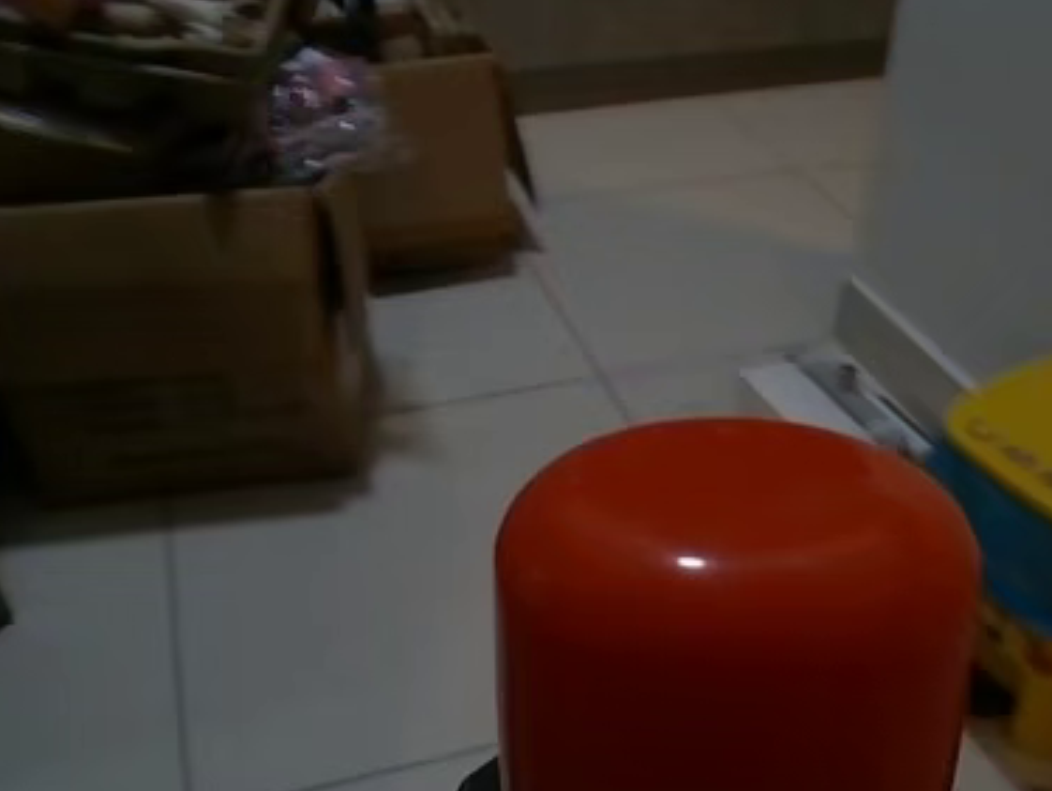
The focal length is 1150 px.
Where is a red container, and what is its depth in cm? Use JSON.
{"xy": [735, 600], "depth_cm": 5.9}
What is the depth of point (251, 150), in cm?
111.7
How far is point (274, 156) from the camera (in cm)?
112.7
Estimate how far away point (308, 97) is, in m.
1.138
